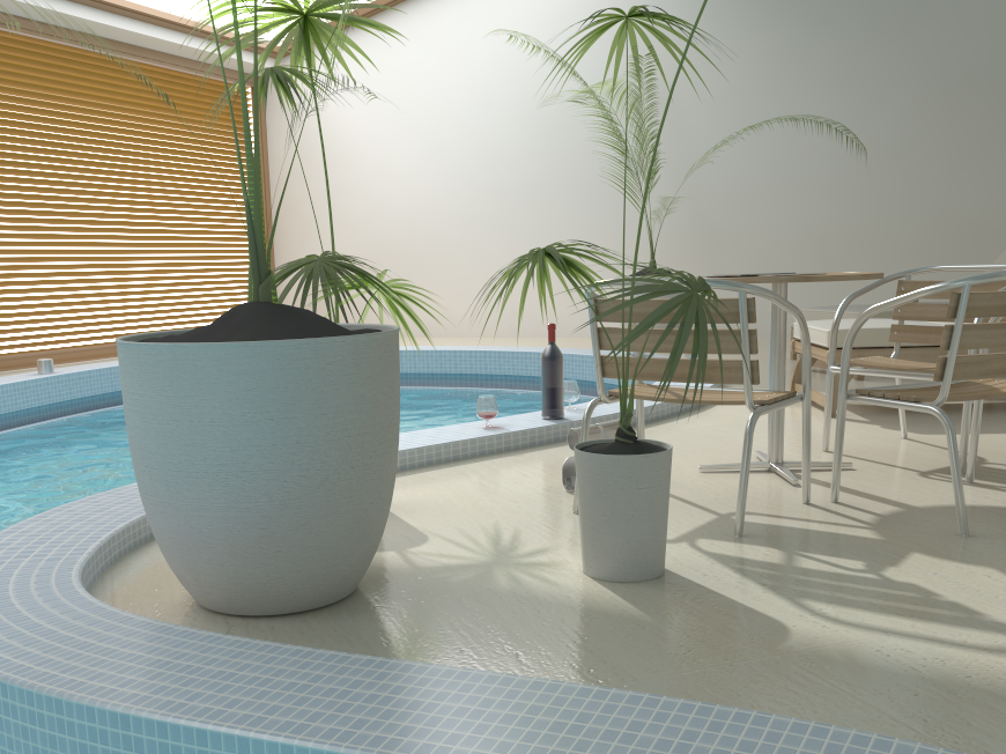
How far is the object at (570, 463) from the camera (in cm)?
364.6
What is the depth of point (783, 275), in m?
3.615
